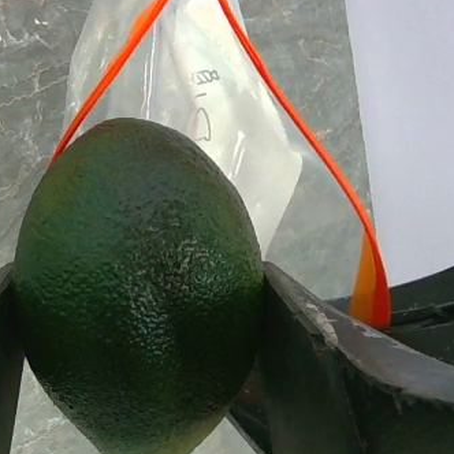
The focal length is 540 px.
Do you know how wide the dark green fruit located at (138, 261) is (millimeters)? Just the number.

63

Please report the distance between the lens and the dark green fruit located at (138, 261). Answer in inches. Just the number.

4.1

